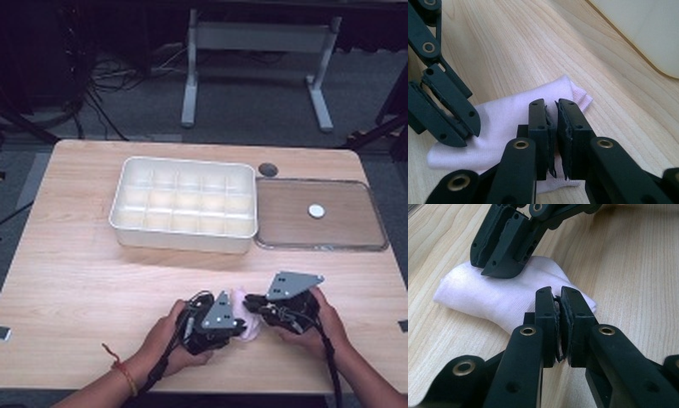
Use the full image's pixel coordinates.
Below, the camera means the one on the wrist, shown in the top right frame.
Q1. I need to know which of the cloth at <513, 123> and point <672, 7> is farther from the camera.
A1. Point <672, 7>

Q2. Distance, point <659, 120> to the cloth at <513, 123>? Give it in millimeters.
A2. About 112 mm

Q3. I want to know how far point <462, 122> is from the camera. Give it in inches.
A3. About 3.7 in

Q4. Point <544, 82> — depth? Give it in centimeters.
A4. About 15.0 cm

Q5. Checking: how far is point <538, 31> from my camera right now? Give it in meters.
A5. About 0.181 m

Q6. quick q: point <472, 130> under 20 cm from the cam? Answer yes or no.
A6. Yes

